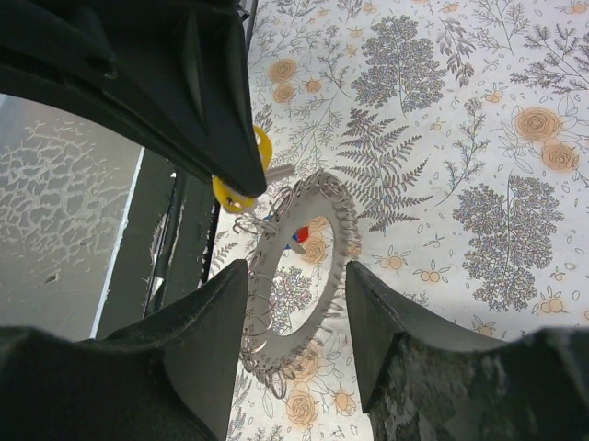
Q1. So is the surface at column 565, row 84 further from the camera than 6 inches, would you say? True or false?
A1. True.

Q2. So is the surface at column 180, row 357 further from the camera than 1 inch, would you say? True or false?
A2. True.

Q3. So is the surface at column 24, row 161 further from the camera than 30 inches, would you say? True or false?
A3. False.

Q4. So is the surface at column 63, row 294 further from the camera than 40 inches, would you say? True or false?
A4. False.

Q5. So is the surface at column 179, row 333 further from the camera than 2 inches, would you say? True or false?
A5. True.

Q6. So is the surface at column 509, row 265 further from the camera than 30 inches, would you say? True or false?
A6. False.

